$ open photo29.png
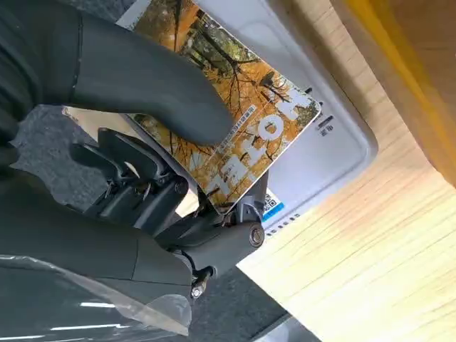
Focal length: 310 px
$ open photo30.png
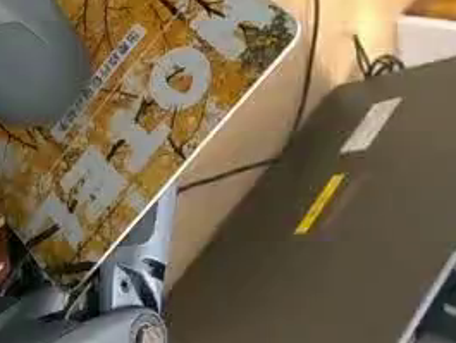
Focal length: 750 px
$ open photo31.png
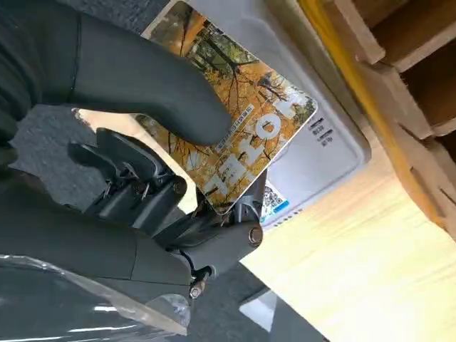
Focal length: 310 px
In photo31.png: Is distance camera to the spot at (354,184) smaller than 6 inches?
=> no
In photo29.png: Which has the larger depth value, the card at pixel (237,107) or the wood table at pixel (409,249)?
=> My answer is the wood table.
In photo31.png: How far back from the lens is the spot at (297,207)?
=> I'd estimate 8.1 inches.
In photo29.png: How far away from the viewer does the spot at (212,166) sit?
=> Close to 5.0 inches.
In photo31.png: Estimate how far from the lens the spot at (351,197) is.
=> Looks like 8.4 inches.
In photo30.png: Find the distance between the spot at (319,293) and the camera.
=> Its depth is about 20.0 inches.
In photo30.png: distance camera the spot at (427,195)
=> It's about 20.0 inches away.
